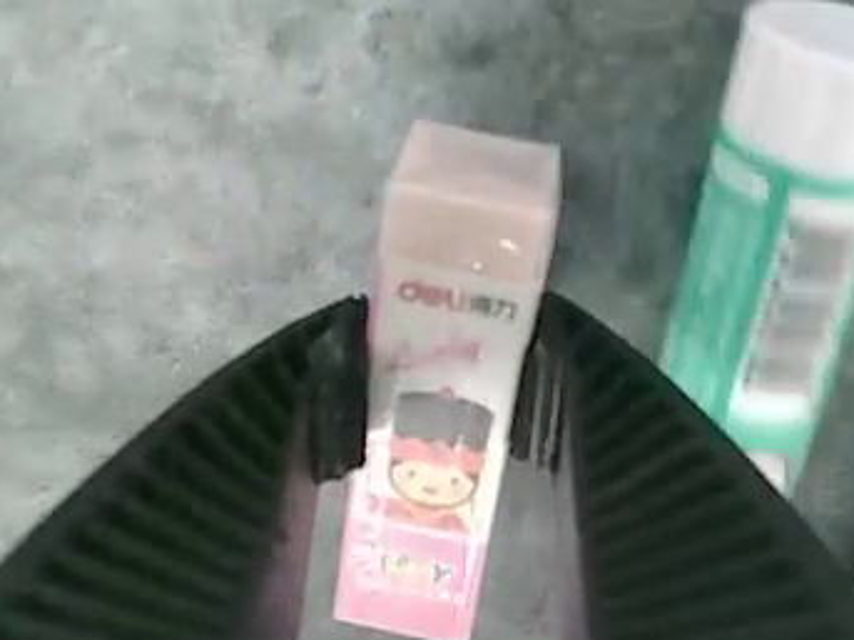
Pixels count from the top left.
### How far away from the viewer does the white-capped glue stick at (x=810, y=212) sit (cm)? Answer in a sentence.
The camera is separated from the white-capped glue stick at (x=810, y=212) by 11.7 cm.

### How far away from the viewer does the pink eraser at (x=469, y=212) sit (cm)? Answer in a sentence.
The camera is separated from the pink eraser at (x=469, y=212) by 11.2 cm.

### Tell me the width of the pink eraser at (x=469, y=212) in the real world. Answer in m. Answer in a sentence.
Side to side, the width of the pink eraser at (x=469, y=212) is about 0.016 m.

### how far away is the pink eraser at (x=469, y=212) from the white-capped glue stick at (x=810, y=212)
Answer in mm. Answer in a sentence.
A string stretched from the white-capped glue stick at (x=810, y=212) to the pink eraser at (x=469, y=212) would measure 36 mm.

